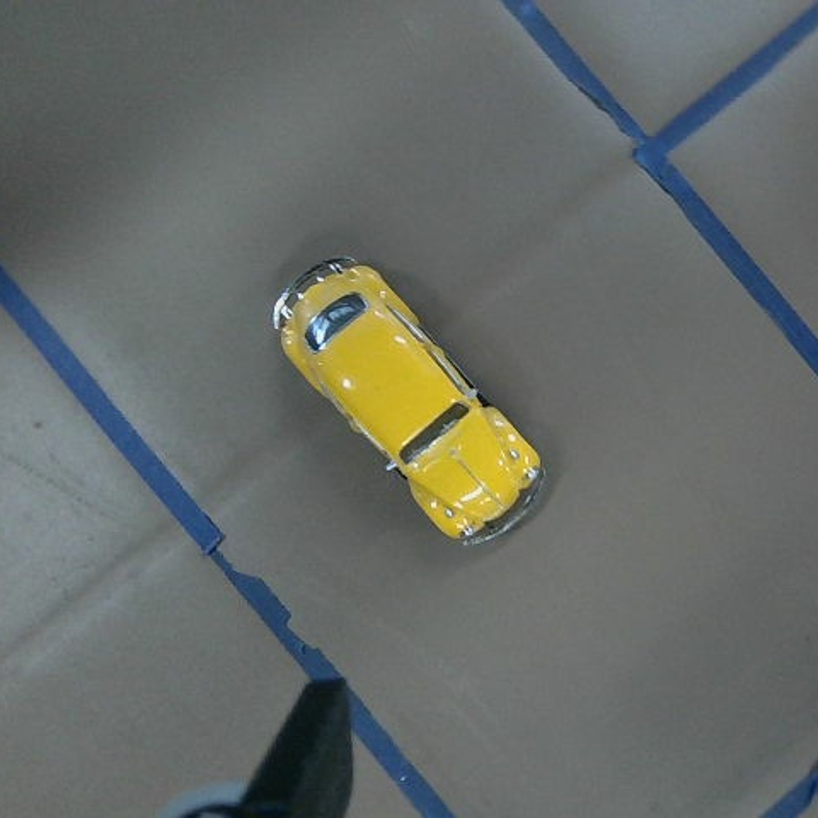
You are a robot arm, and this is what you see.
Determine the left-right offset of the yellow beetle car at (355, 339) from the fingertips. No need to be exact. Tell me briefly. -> 7 cm left, more or less.
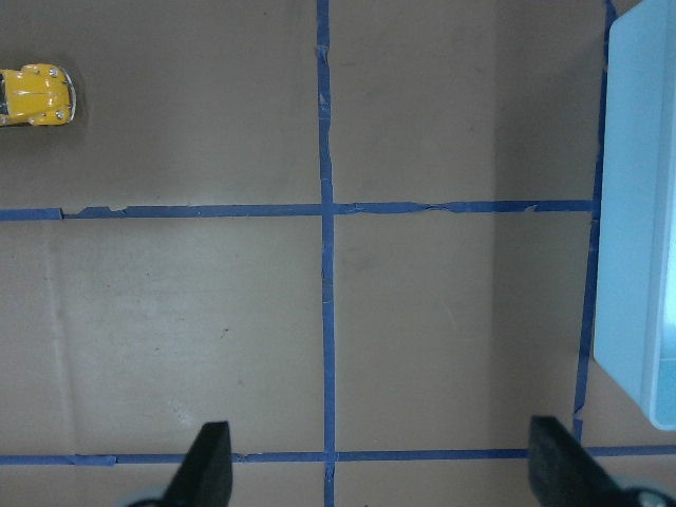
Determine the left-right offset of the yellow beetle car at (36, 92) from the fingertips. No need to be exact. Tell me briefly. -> 25 cm left, more or less.
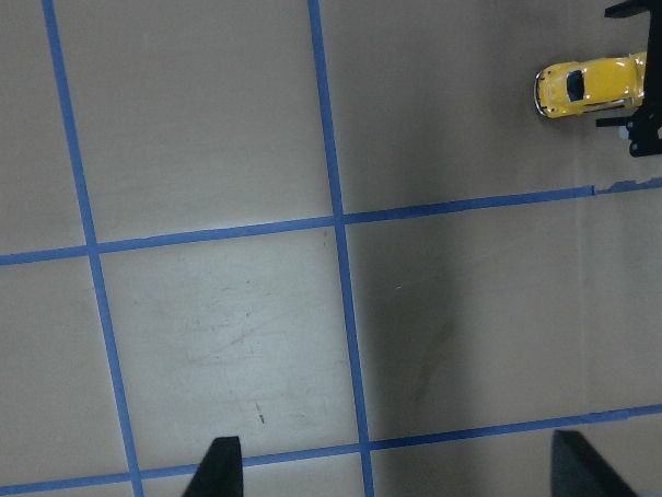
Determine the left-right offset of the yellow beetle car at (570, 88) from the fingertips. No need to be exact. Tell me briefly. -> 18 cm right, more or less.
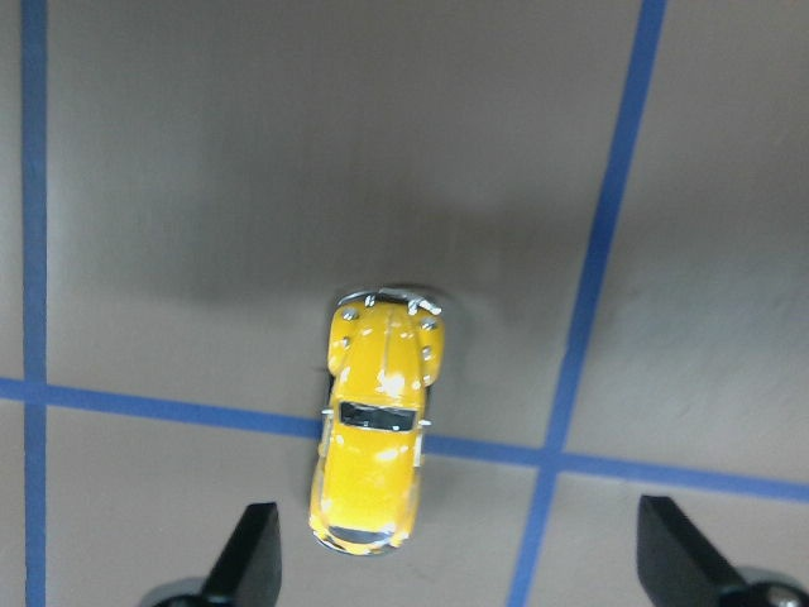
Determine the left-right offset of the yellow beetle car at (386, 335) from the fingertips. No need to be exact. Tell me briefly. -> 2 cm left, more or less.
